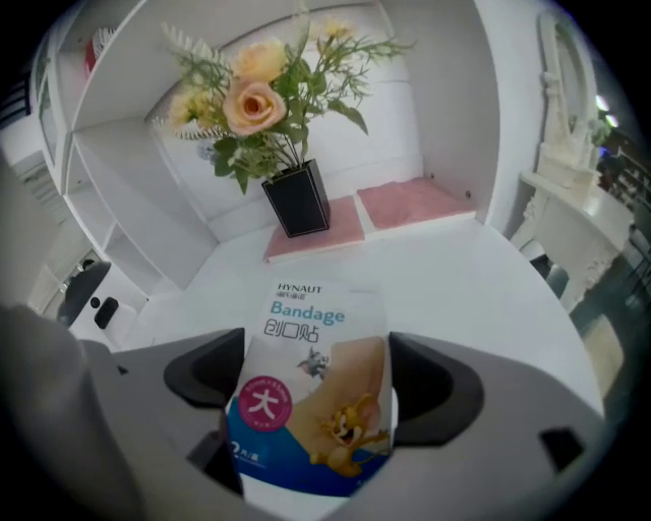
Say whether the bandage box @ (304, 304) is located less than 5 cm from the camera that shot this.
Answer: no
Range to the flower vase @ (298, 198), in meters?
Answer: 0.247 m.
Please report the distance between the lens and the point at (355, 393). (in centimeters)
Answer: About 6.6 cm from the camera.
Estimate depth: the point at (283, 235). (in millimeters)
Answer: I'd estimate 333 mm.
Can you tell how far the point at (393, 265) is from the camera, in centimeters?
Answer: I'd estimate 20.4 cm.
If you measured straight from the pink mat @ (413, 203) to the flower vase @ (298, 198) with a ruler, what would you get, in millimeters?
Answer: About 229 mm, straight-line.
